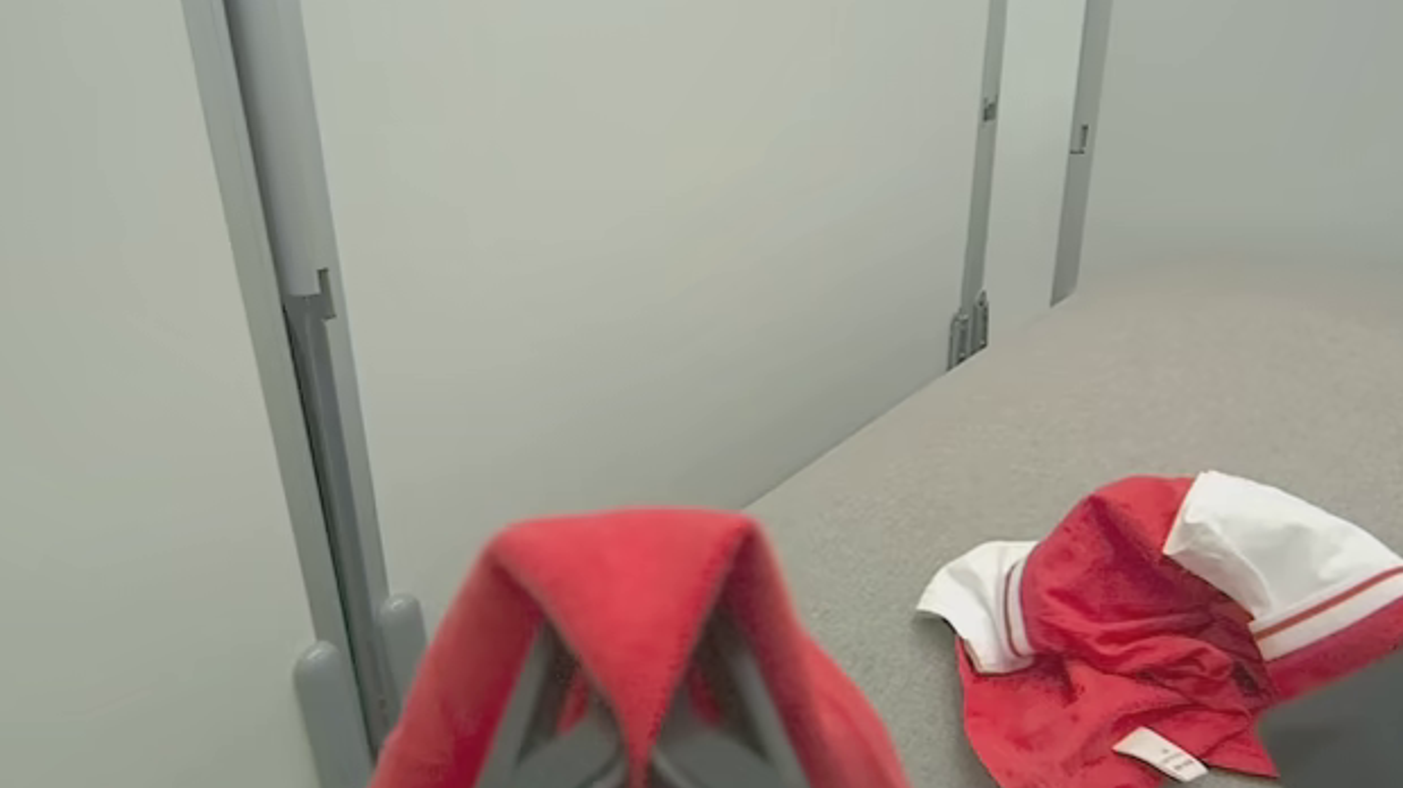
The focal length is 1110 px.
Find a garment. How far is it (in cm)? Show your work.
Position in the image: (1202, 598)
Edge pixels: (977, 749), (1349, 525)
Size in pixels = √((1349 − 977)² + (749 − 525)²) = 434 px
Physical size ≈ 18.2 cm
Distance from the camera = focal length × physical size ÷ size in pixels = 1110 × 18.2 ÷ 434 = 46.5 cm
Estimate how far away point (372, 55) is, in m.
0.716
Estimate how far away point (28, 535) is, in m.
0.613
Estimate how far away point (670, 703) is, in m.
0.082
